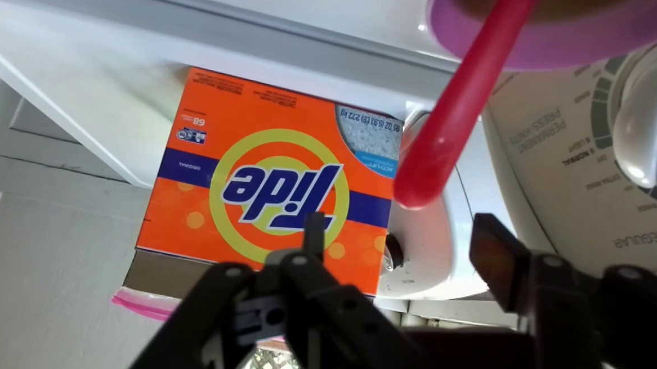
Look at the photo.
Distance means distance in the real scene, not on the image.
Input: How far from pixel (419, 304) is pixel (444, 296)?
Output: I'd say 61.0 cm.
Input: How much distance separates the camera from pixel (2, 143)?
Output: Roughly 127.6 cm.
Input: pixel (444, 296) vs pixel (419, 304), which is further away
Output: I think pixel (419, 304).
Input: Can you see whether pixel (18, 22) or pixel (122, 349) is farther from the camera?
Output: Looks like pixel (122, 349).
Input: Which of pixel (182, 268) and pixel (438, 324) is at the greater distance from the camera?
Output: Pixel (438, 324) is the more distant one.
